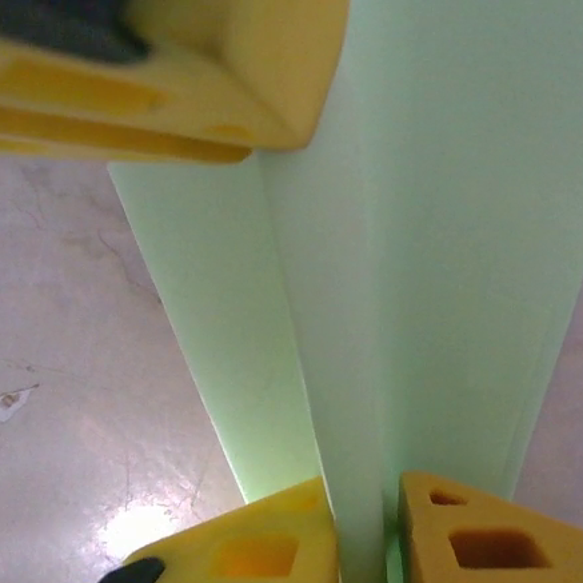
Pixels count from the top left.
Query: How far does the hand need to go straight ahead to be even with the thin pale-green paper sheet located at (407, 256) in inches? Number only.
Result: 0.9
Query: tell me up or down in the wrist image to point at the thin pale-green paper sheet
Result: up
